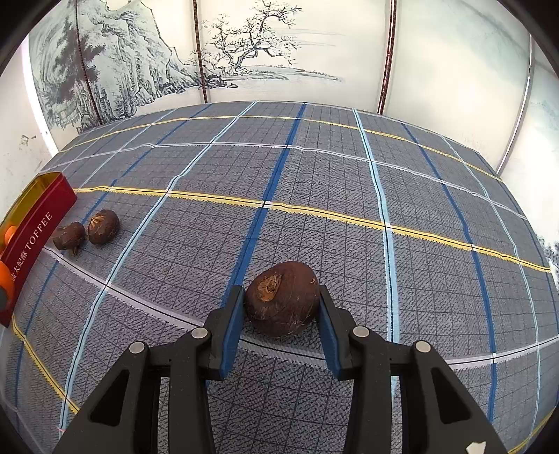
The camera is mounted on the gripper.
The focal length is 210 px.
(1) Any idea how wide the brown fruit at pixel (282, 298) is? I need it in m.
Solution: 0.040 m
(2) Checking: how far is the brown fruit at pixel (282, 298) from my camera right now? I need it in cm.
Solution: 9.8 cm
